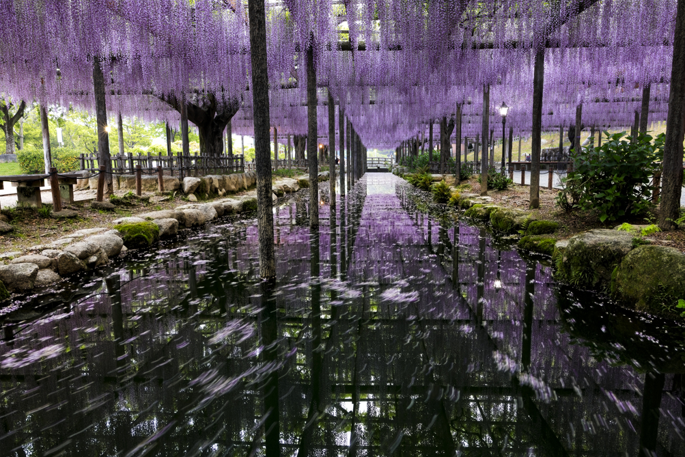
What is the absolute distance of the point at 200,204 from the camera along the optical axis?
10470 millimetres

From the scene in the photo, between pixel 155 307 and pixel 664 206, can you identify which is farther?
pixel 664 206

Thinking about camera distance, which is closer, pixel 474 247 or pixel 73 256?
pixel 73 256

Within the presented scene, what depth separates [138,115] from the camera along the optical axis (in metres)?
18.5

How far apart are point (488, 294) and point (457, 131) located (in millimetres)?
13561

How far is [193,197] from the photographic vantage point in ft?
38.6

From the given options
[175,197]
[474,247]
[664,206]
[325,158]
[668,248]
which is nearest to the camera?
[668,248]

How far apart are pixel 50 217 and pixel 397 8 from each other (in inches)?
289

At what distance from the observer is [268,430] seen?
2328 millimetres

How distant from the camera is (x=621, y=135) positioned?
253 inches

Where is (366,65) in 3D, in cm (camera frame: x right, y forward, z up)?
(60, 1113, 409)

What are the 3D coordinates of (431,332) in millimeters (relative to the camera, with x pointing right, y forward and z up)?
(709, 3524, -823)

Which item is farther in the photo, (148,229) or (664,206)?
(148,229)

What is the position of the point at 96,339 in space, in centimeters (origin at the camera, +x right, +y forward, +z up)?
(-190, 346, -86)

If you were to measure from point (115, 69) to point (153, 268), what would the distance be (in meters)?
8.94

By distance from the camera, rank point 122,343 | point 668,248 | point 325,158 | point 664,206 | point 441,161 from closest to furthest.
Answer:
point 122,343 → point 668,248 → point 664,206 → point 441,161 → point 325,158

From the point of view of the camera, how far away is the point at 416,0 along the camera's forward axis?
27.6 feet

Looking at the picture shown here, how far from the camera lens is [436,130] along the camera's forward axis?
34.8m

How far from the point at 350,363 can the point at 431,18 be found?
7.73 meters

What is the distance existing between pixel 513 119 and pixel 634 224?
2262 cm

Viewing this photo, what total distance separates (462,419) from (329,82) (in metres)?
10.2

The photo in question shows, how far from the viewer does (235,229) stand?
9.00 metres

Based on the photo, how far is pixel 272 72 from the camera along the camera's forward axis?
36.6 feet
